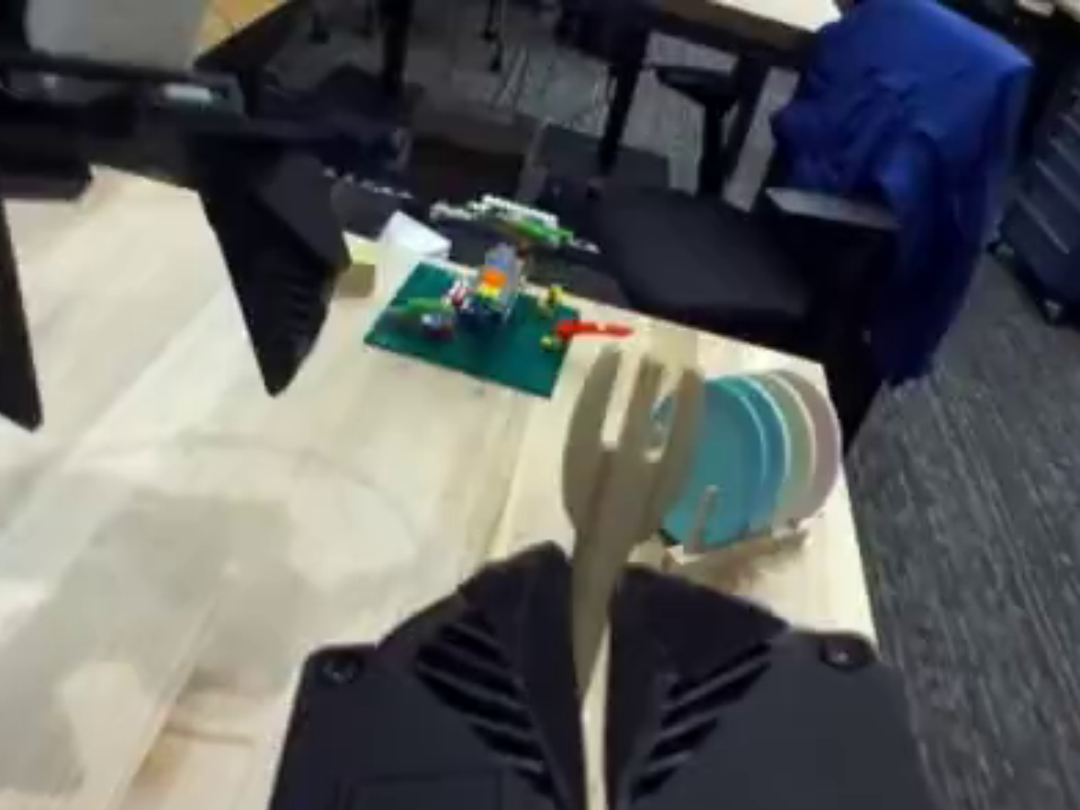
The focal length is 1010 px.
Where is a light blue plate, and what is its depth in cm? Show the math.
Position in the image: (728, 466)
Endpoints: (702, 541), (747, 402)
Apparent size = √((747 − 702)² + (541 − 402)²) = 146 px
Real size ≈ 9.9 cm
Distance = focal length × real size ÷ apparent size = 1010 × 9.9 ÷ 146 = 68.5 cm
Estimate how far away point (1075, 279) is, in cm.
328.8
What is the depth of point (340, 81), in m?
3.376
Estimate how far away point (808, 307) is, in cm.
175.5
